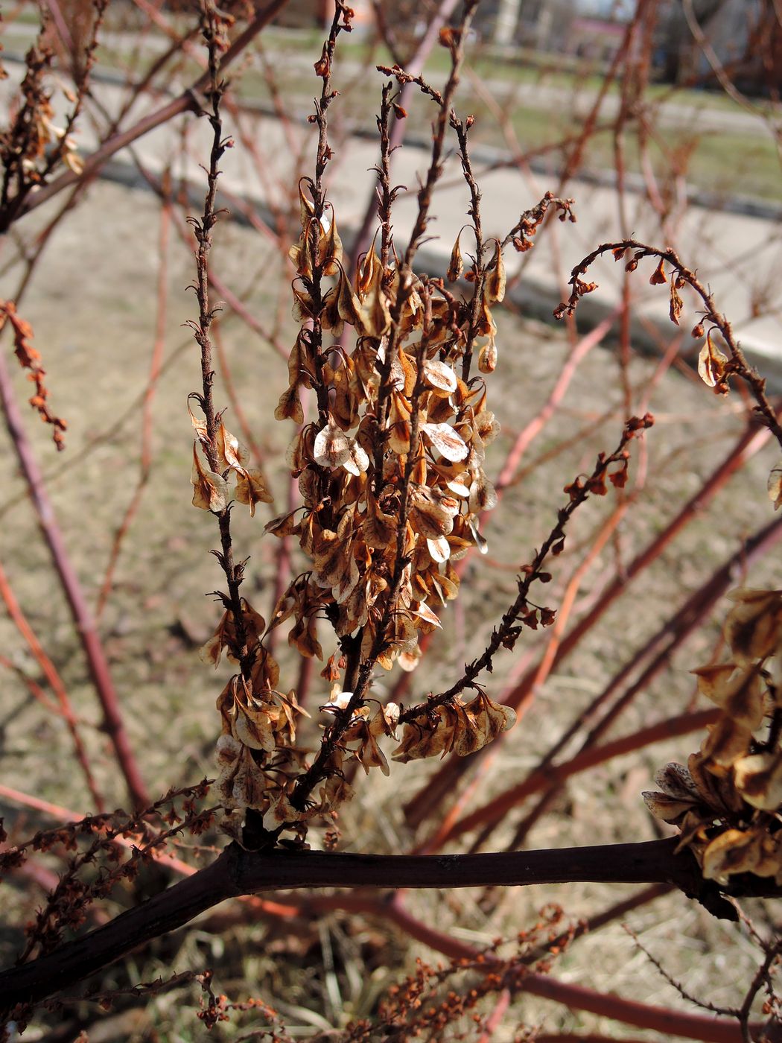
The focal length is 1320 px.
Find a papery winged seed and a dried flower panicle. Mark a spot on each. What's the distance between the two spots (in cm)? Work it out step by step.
Papery winged seed: pixel (208, 486), depth ≈ 16.2 cm
Dried flower panicle: pixel (365, 512), depth ≈ 16.4 cm
Difference across the image ≈ 2.0 cm
Depth difference = 16.4 − 16.2 = 0.2 cm
Straight-line distance = √(difference across the image² + depth difference²) = √(2.0² + 0.2²) = 2.0 cm
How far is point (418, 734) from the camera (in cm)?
16.8
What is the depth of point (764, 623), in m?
0.136
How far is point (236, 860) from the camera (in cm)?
17.0
